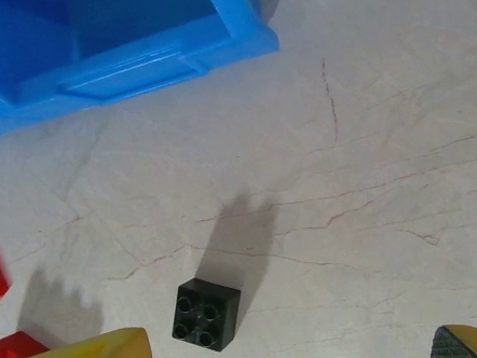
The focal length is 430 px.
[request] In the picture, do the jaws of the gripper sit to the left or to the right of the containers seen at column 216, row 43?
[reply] right
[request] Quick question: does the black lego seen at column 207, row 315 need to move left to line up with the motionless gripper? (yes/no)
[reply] No
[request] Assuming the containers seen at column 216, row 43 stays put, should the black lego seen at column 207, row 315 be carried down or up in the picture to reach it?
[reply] up
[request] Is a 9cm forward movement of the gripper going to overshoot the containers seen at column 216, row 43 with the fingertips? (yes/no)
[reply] No
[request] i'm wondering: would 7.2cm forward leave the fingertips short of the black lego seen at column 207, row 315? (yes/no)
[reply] Yes
